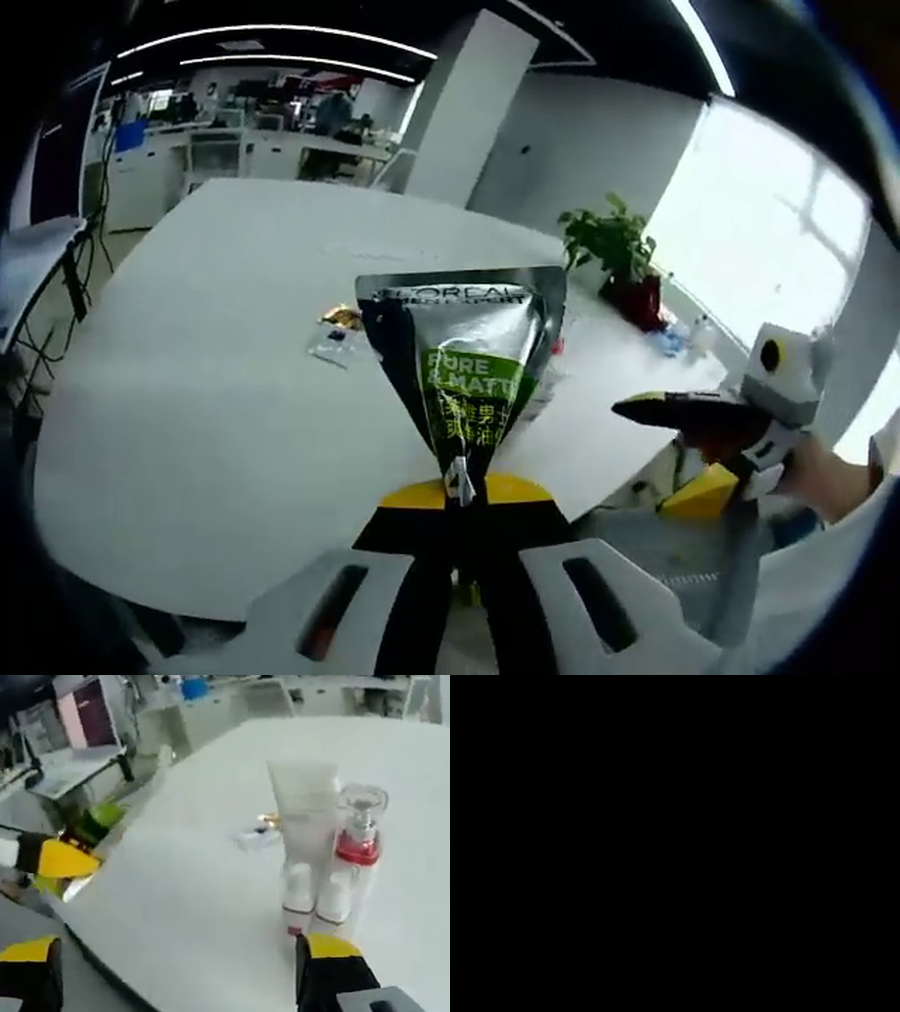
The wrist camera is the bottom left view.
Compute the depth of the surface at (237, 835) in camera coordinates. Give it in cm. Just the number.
45.9
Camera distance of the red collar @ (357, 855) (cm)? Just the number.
18.6
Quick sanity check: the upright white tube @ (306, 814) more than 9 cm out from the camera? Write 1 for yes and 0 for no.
1
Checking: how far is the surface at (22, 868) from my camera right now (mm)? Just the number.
152
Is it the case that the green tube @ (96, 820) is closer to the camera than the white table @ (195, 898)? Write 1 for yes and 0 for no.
1
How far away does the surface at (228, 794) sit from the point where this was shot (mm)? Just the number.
595
